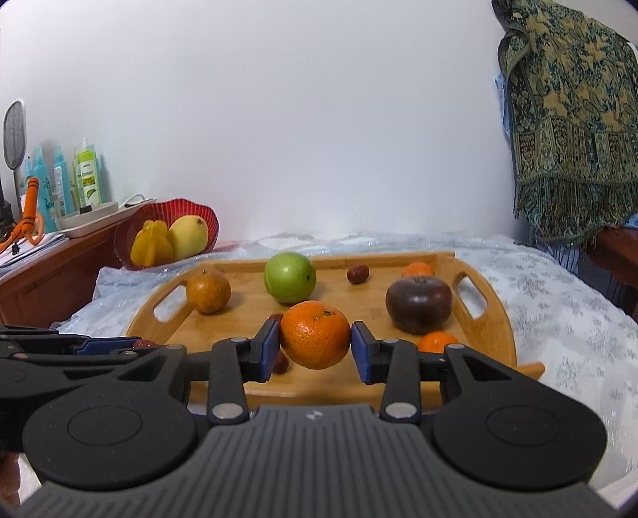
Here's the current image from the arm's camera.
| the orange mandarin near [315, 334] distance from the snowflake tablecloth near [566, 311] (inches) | 13 |
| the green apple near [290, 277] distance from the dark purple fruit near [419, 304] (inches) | 5 |
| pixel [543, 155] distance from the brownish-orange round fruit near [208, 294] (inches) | 27 |
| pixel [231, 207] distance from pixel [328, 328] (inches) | 26 |
